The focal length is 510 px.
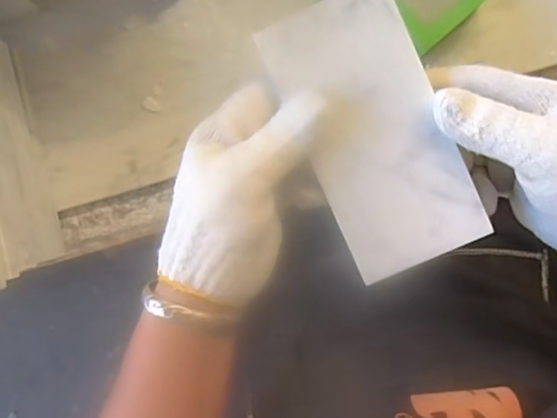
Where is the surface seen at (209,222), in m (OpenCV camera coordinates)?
(-0.035, 0.007, 0.260)

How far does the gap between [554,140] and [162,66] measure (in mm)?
262

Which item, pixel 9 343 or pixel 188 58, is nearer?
pixel 188 58

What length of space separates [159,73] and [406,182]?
20.1 cm

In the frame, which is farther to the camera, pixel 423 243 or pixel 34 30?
pixel 34 30

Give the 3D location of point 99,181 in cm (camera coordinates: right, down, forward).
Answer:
(-12.9, -2.0, 37.5)

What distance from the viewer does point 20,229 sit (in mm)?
327

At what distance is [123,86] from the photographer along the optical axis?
0.37 m

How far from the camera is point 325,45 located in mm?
266

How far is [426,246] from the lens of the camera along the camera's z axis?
28.0cm

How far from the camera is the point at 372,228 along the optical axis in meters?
0.28

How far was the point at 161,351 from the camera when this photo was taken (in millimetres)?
283

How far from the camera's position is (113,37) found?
1.217 ft

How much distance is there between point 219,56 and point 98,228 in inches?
6.19

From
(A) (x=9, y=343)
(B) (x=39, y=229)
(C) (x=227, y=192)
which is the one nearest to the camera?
(C) (x=227, y=192)

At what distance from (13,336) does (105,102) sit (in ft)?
3.58

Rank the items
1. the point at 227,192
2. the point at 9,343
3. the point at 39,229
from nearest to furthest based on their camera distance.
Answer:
1. the point at 227,192
2. the point at 39,229
3. the point at 9,343

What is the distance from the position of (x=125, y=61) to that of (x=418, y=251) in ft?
0.81

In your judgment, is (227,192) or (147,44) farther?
(147,44)

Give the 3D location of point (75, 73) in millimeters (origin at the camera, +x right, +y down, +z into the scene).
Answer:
(-148, -99, 374)

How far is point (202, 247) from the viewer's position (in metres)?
0.26

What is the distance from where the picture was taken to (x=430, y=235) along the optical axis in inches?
10.98

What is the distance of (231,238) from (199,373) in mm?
83
